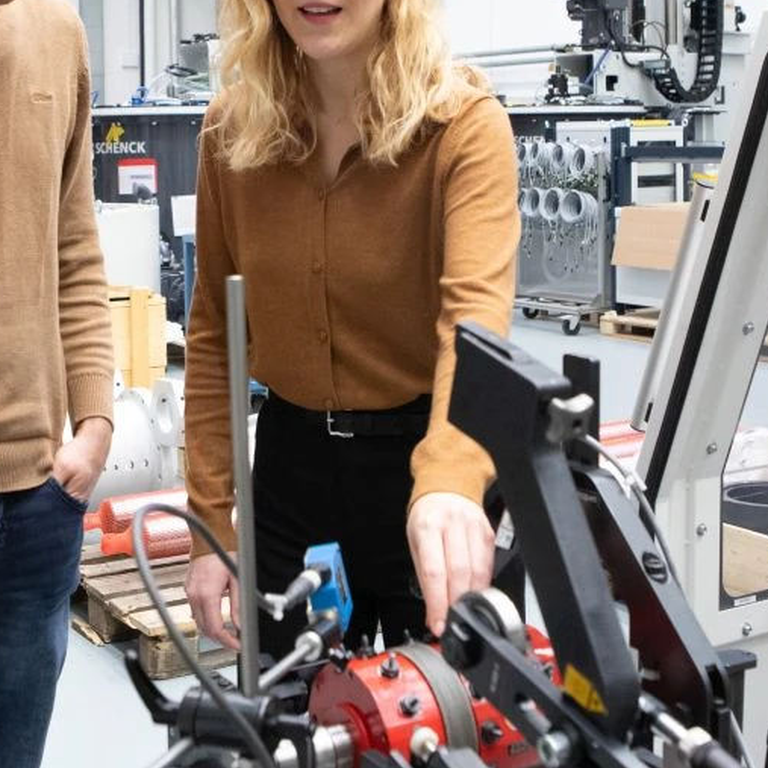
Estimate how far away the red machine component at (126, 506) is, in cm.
394.9
